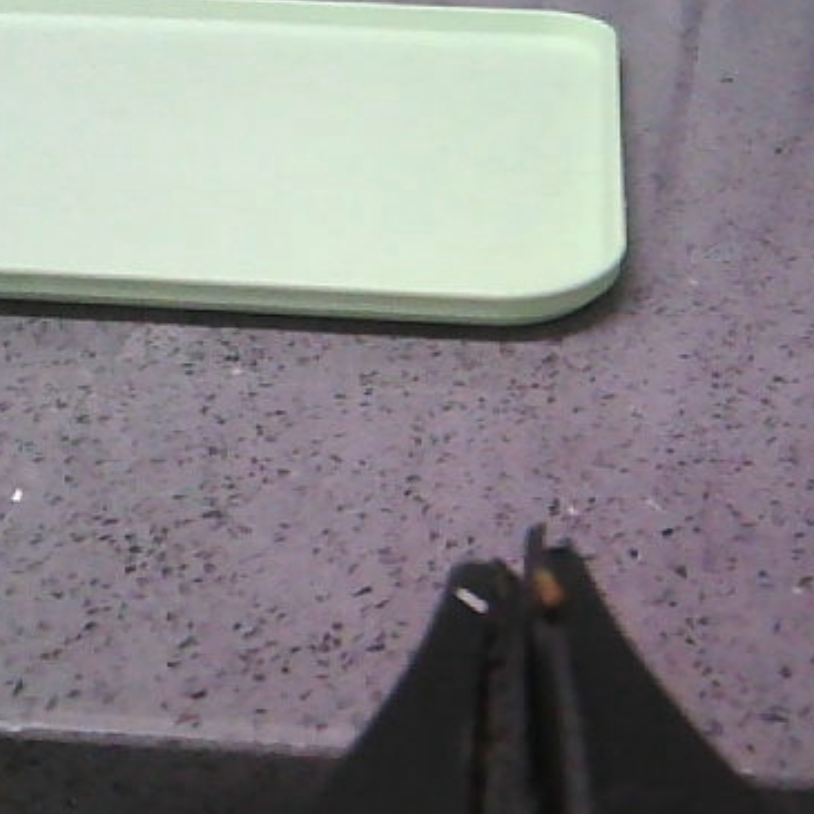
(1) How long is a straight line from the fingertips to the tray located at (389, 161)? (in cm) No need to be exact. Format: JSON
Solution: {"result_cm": 28}
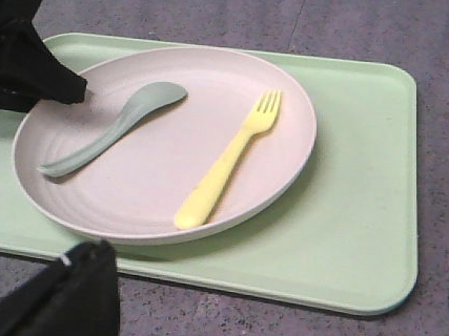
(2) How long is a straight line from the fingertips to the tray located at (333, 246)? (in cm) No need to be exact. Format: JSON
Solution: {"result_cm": 23}
